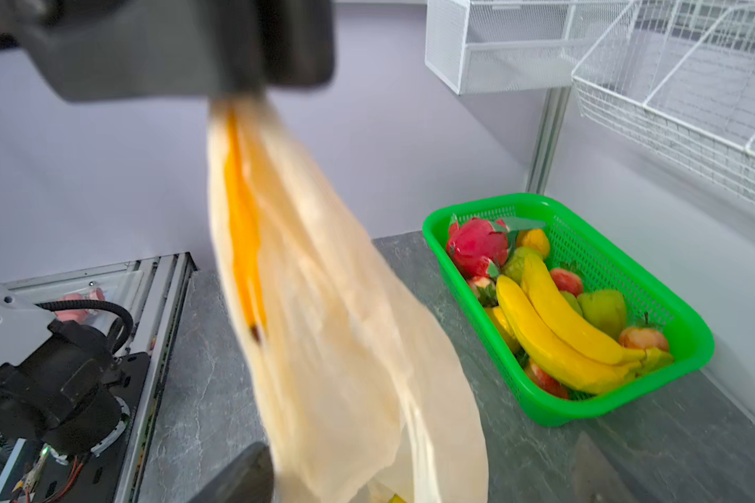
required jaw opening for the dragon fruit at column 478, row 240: 101 mm
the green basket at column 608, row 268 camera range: 541 mm
